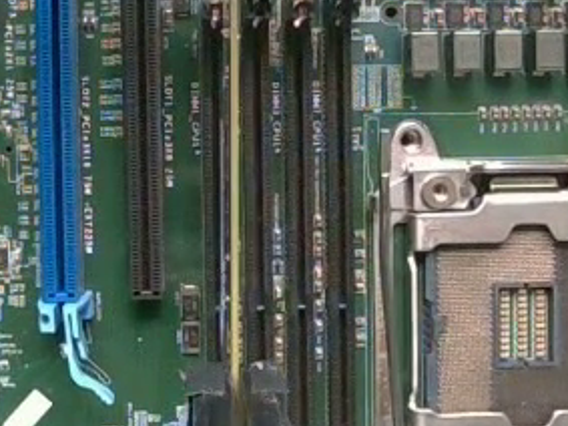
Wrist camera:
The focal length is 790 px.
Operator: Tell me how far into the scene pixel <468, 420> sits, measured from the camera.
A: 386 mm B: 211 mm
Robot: B
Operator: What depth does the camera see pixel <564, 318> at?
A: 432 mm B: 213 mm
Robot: B
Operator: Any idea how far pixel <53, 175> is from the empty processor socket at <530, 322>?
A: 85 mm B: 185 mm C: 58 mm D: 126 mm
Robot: D
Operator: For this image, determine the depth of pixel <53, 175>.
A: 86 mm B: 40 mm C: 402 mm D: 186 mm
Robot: D
